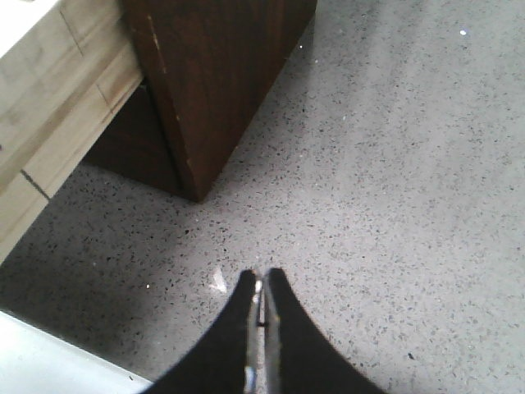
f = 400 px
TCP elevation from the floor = 14.0 cm.
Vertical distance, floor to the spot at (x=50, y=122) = 14.1 cm.
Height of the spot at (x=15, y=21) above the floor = 17.5 cm.
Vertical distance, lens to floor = 25.6 cm.
